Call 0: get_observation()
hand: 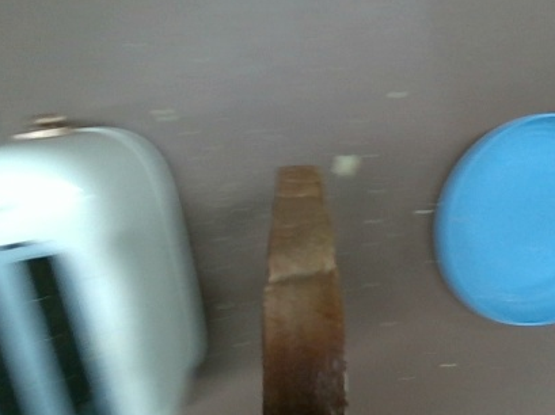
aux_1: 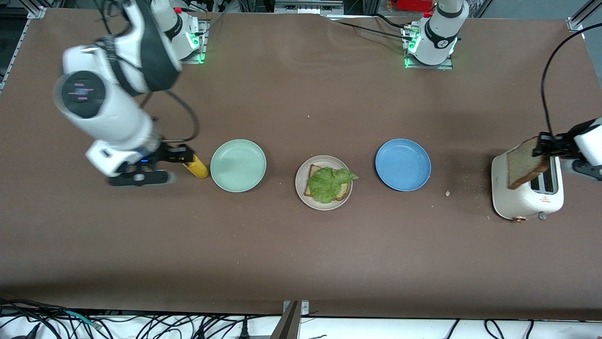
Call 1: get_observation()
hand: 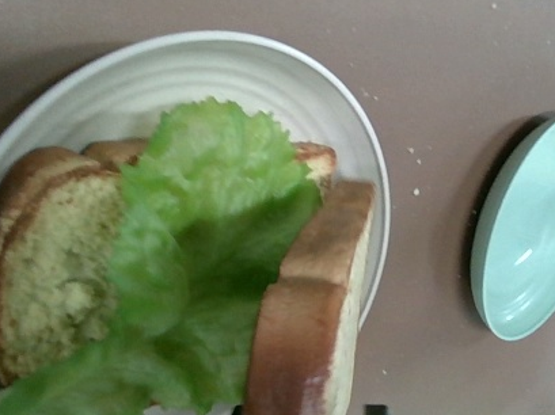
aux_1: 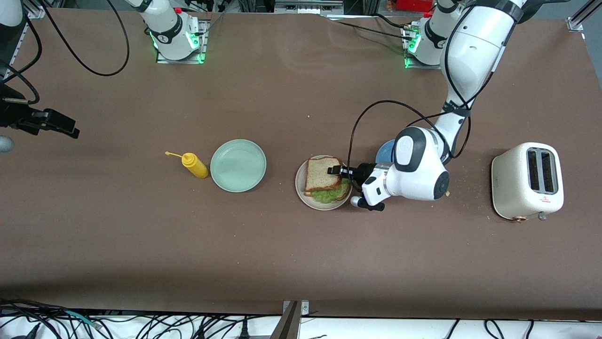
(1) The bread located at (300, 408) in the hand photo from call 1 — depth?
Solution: 11.1 centimeters.
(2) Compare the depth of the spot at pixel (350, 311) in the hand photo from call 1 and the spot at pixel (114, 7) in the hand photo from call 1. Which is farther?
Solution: The spot at pixel (114, 7) in the hand photo from call 1.
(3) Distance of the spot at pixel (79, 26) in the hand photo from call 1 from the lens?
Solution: 19.4 centimeters.
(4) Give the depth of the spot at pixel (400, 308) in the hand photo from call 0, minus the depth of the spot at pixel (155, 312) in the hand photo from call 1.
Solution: 30.7 centimeters.
